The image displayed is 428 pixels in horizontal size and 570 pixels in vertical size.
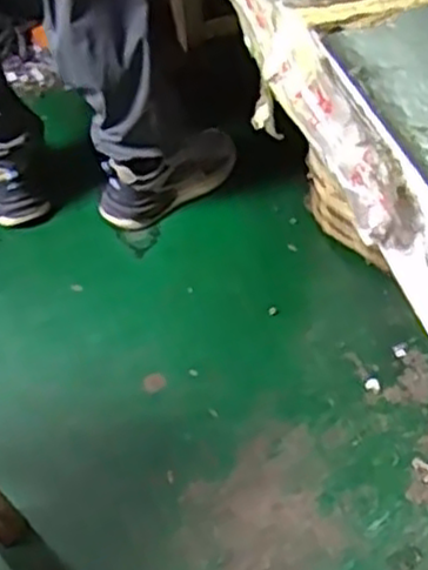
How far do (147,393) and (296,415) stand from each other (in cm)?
22.3

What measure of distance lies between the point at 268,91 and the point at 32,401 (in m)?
0.746

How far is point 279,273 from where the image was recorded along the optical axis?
1393mm

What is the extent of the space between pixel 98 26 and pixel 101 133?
220 mm

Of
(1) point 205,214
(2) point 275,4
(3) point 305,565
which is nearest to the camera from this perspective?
(2) point 275,4

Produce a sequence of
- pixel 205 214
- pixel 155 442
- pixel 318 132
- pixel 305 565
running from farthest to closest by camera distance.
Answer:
pixel 205 214, pixel 155 442, pixel 305 565, pixel 318 132

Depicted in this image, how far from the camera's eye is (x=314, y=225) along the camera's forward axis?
4.805ft

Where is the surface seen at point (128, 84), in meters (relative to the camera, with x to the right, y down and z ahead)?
(-0.127, -0.300, 1.261)

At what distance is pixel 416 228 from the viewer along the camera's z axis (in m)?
0.483

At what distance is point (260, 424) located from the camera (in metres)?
1.189

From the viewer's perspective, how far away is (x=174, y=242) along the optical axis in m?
1.437

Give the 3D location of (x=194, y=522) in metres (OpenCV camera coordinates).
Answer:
(-0.025, 0.309, 1.096)

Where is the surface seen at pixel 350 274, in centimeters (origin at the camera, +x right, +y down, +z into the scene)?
(22.9, -1.8, 139.0)

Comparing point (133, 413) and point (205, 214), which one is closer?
point (133, 413)

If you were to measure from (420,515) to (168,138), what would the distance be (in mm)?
711

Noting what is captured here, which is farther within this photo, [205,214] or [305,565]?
[205,214]

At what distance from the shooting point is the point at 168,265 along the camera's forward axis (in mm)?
1405

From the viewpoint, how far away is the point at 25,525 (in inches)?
43.23

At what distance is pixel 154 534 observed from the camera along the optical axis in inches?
42.85

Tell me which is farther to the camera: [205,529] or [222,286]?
[222,286]

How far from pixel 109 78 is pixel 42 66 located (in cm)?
62.5

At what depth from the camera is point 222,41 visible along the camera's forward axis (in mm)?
1742

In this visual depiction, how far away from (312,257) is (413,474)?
439mm
